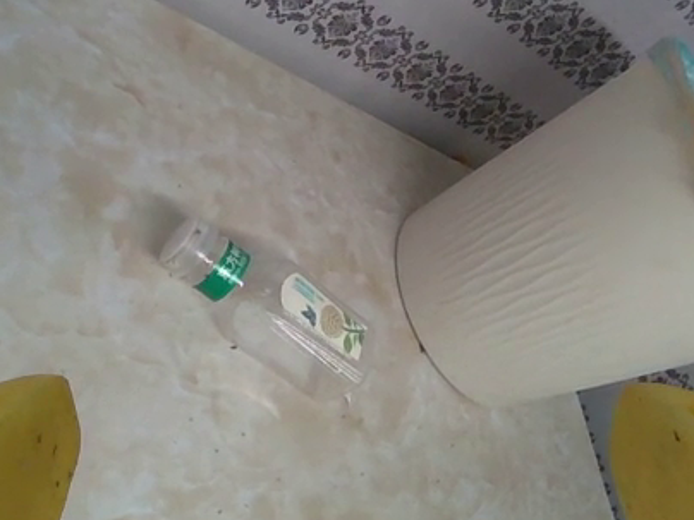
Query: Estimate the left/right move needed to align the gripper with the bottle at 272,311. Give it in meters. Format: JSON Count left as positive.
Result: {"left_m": 0.047}
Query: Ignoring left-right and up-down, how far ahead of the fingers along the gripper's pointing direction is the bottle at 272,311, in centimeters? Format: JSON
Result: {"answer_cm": 29.2}
